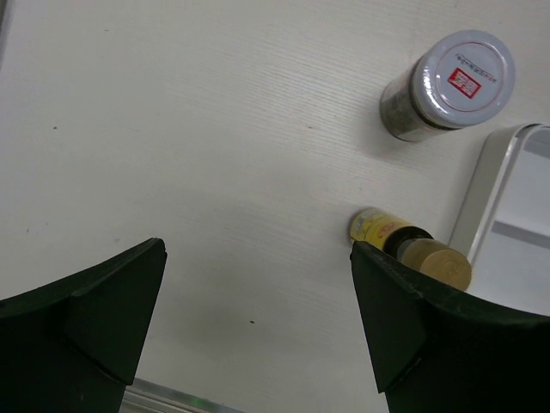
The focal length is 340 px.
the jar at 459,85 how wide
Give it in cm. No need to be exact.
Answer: 6
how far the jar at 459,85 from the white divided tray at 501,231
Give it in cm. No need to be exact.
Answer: 17
